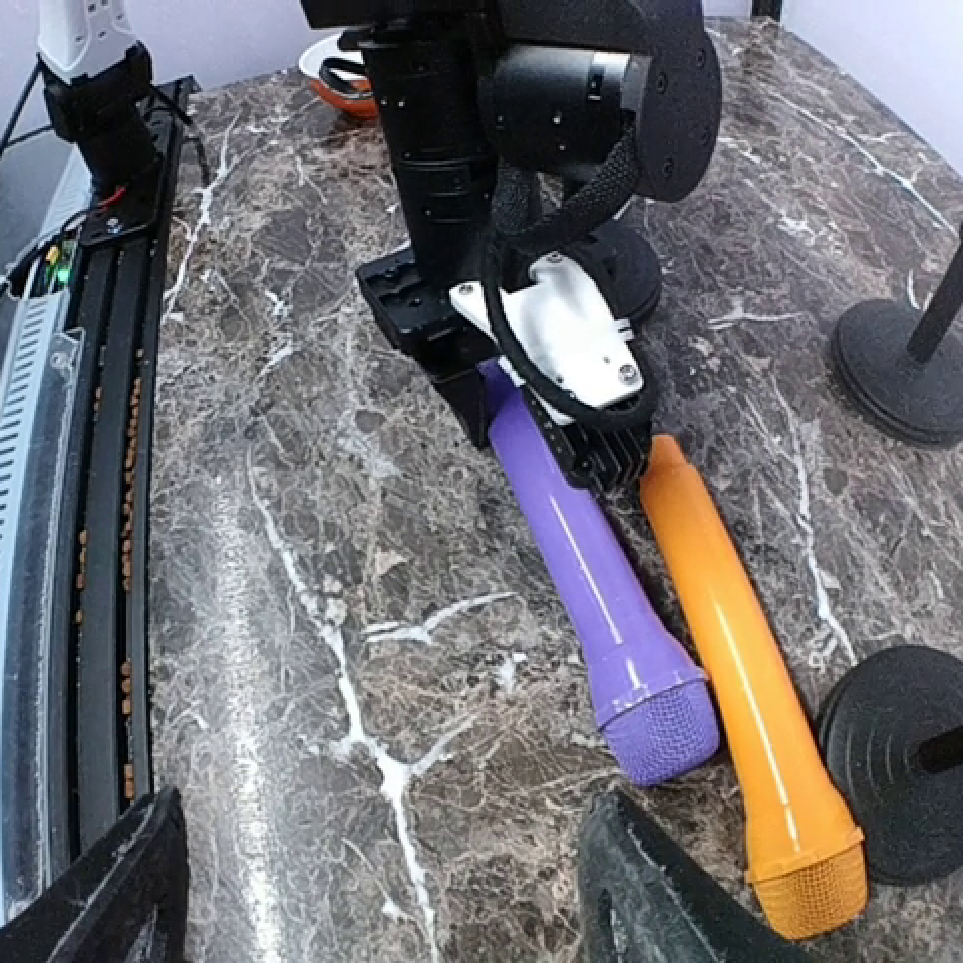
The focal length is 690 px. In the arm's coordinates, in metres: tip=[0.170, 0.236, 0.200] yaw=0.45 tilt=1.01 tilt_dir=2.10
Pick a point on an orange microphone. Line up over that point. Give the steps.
Orange microphone: at (807, 873)
Spot straight below the gripper: (442, 854)
Gap right in the picture ≈ 0.137 m
Gap up in the picture ≈ -0.025 m
Picture right, in the arm's axes = (cos(yaw), sin(yaw)) = (cos(0.45), sin(0.45)) = (0.900, 0.435)
Picture up, in the arm's axes = (-sin(yaw), cos(yaw)) = (-0.435, 0.900)
Move = gap right * picture right + gap up * picture up = 0.137 * (0.900, 0.435) + (-0.025) * (-0.435, 0.900) = (0.134, 0.037) m
Goal = tip + move = (0.170, 0.236) + (0.134, 0.037) = (0.304, 0.273) m
Length of the move = sqrt(0.134^2 + 0.037^2) = 0.139 m
Lined up to begin with (within 0.02 m)? 0.139 >= 0.02, so no
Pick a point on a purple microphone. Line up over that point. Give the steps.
Purple microphone: at (655, 717)
Spot straight below the gripper: (442, 854)
Gap right in the picture ≈ 0.083 m
Gap up in the picture ≈ 0.045 m
Picture right, in the arm's axes = (cos(yaw), sin(yaw)) = (cos(0.45), sin(0.45)) = (0.900, 0.435)
Picture up, in the arm's axes = (-sin(yaw), cos(yaw)) = (-0.435, 0.900)
Move = gap right * picture right + gap up * picture up = 0.083 * (0.900, 0.435) + 0.045 * (-0.435, 0.900) = (0.055, 0.077) m
Goal = tip + move = (0.170, 0.236) + (0.055, 0.077) = (0.225, 0.313) m
Length of the move = sqrt(0.055^2 + 0.077^2) = 0.095 m
Lined up to begin with (within 0.02 m)? 0.095 >= 0.02, so no
